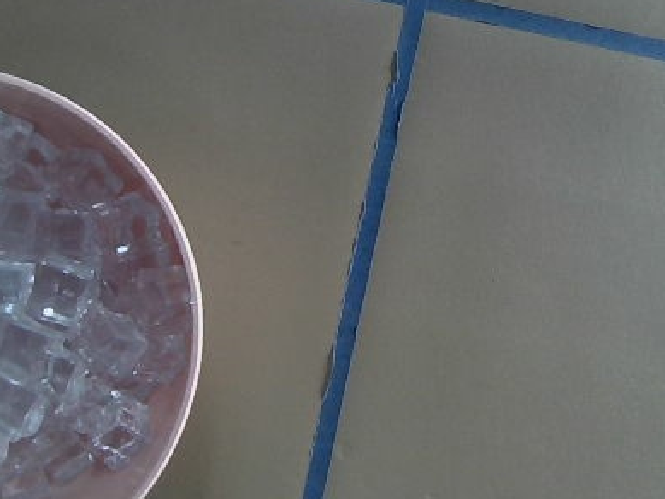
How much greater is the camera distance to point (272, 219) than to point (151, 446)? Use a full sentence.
The distance from the camera to point (272, 219) minus the distance to point (151, 446) comes out to 0.058 meters.
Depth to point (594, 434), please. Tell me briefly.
By my estimate, point (594, 434) is 0.392 meters from the camera.
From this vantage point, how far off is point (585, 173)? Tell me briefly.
Point (585, 173) sits 0.395 meters from the camera.
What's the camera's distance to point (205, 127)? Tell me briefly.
Along the camera's viewing axis, point (205, 127) is 0.402 meters out.
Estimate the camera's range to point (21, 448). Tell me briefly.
The depth of point (21, 448) is 0.356 meters.
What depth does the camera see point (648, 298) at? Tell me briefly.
From the lens, point (648, 298) is about 0.392 meters away.
